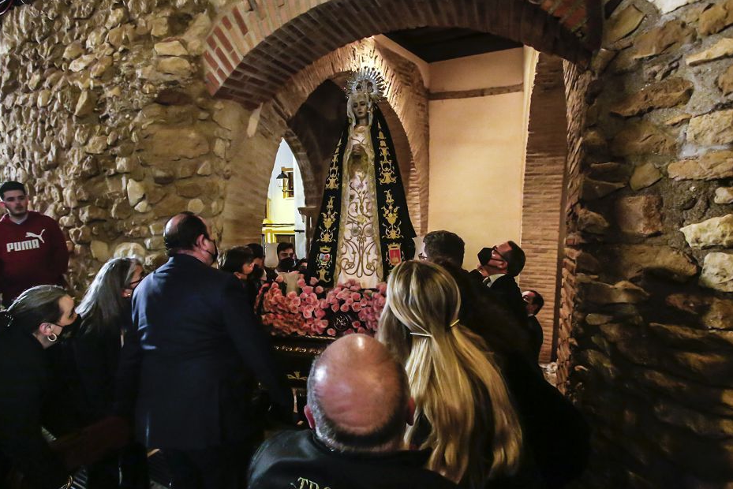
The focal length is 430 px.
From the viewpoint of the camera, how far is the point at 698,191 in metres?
1.96

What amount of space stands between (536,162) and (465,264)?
2.84 m

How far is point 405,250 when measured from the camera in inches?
116

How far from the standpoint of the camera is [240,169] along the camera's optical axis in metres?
3.93

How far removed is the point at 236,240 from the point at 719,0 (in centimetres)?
357

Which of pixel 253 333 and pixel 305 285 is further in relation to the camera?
pixel 305 285

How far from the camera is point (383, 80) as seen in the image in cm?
621

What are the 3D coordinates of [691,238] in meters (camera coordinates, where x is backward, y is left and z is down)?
(-1.96, -1.44, -0.03)

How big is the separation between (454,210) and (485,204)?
588 millimetres

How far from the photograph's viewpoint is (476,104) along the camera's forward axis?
311 inches

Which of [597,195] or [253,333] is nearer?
[253,333]

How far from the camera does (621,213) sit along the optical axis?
7.30 feet

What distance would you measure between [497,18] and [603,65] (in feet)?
2.75

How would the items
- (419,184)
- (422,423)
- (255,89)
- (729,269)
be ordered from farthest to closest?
(419,184) → (255,89) → (729,269) → (422,423)

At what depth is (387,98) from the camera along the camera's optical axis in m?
6.57

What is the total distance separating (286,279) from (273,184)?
1108cm

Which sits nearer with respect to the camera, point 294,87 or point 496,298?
point 496,298

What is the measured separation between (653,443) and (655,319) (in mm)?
573

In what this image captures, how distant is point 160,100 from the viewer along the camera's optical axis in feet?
11.7

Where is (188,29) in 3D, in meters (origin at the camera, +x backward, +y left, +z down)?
(-3.54, 1.46, -1.77)

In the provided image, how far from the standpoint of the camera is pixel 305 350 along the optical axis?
2.80 m

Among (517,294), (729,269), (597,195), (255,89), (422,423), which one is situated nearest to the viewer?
(422,423)

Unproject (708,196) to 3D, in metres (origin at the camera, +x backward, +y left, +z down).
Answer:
(-1.93, -1.50, -0.21)
